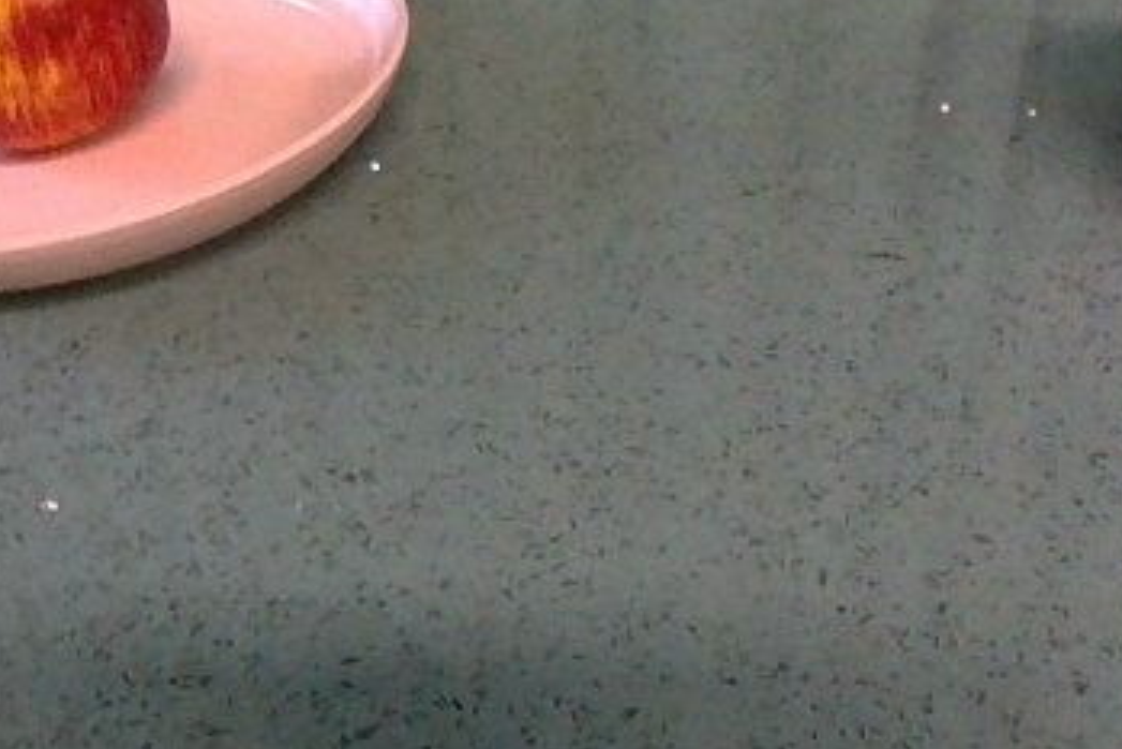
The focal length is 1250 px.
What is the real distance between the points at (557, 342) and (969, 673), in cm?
11.5
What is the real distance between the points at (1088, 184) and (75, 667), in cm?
27.2
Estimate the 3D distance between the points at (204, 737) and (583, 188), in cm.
17.5
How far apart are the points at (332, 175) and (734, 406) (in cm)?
12.9
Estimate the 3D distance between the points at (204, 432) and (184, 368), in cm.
2.3
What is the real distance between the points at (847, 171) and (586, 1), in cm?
13.6
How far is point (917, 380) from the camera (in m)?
0.279
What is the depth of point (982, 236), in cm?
32.6
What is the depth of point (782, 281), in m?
0.310
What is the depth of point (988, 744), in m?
0.208
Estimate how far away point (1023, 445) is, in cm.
26.3
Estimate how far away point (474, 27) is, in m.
0.427
